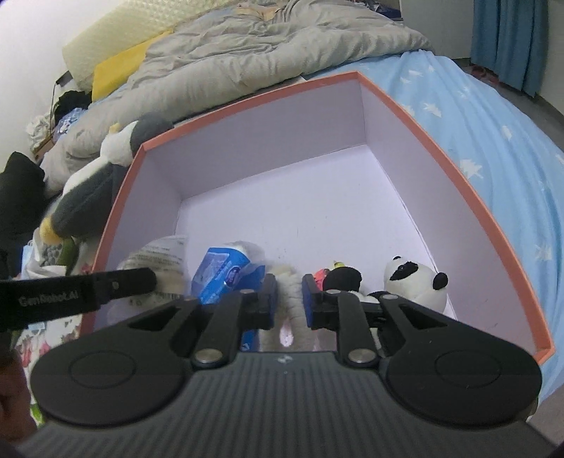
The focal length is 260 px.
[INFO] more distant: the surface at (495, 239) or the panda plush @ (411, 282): panda plush @ (411, 282)
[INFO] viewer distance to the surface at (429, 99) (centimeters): 40.5
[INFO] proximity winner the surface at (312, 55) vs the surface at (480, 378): surface at (480, 378)
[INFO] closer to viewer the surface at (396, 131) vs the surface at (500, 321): surface at (500, 321)
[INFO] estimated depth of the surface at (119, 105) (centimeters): 54.2
